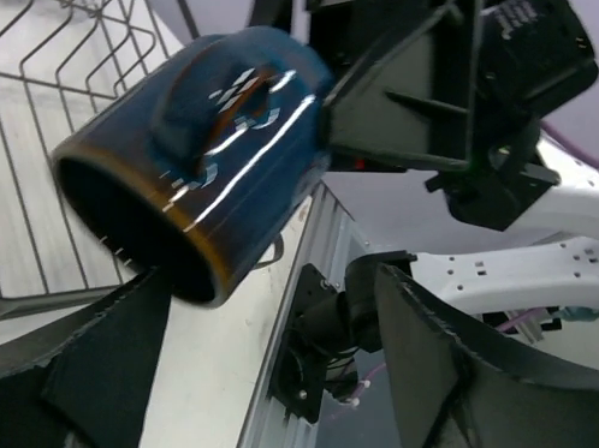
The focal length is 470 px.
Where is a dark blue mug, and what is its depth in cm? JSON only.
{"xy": [195, 168], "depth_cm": 12.1}
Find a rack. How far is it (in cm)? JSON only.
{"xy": [11, 64], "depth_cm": 40.0}
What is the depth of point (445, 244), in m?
0.80
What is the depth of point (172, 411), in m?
0.38
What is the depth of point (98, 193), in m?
0.15
